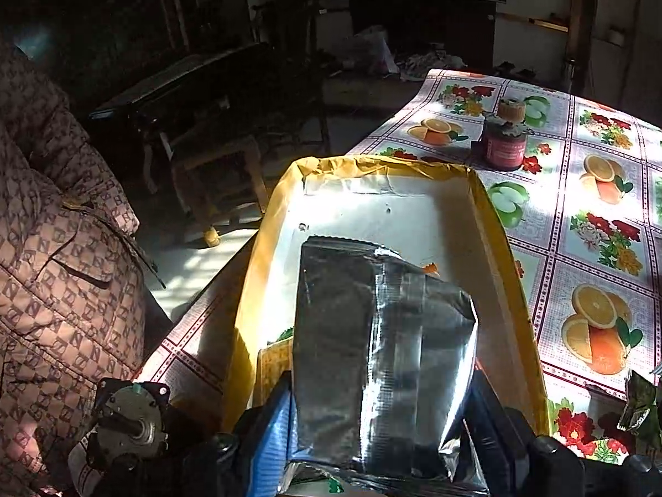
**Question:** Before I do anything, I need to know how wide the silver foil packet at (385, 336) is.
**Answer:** The silver foil packet at (385, 336): about 57 mm.

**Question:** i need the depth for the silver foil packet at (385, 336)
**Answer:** The silver foil packet at (385, 336) sits about 105 mm away.

